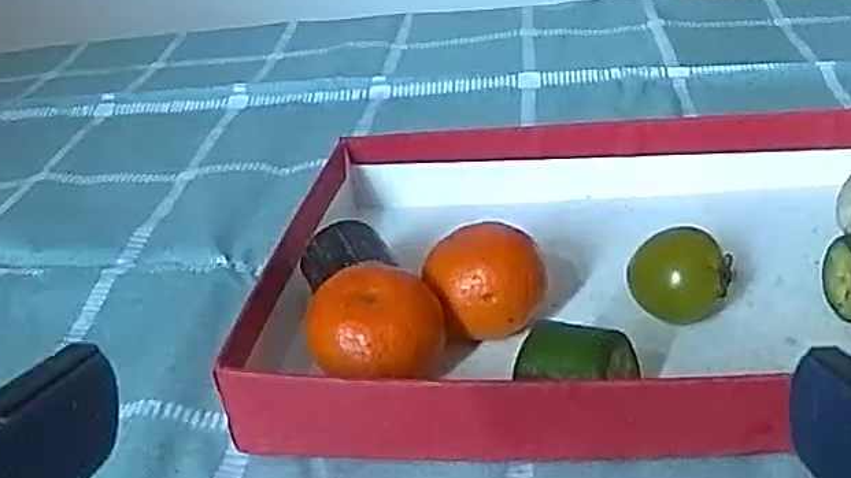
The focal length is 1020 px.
From this view, does the green tomato at 676,274 appear wider than 0.08 m? Write 1 for yes and 0 for no. 0
Give the horizontal direction the green tomato at 676,274 has to move in to be centred in the image. left
